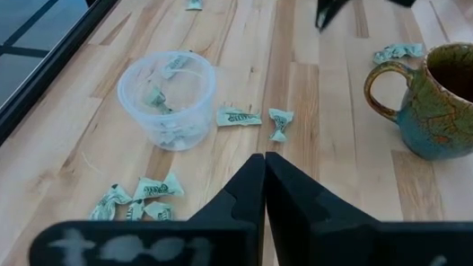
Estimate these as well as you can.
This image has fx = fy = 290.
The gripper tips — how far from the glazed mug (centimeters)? 24.6 centimeters.
